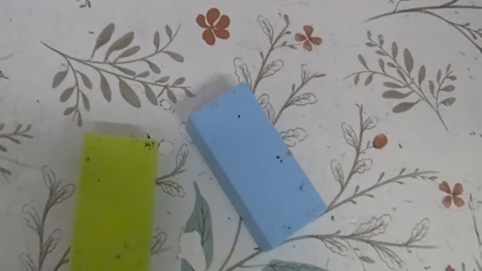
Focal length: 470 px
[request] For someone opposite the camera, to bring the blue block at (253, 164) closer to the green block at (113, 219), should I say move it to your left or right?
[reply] right
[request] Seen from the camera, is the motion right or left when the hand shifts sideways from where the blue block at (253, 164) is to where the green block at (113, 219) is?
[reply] left
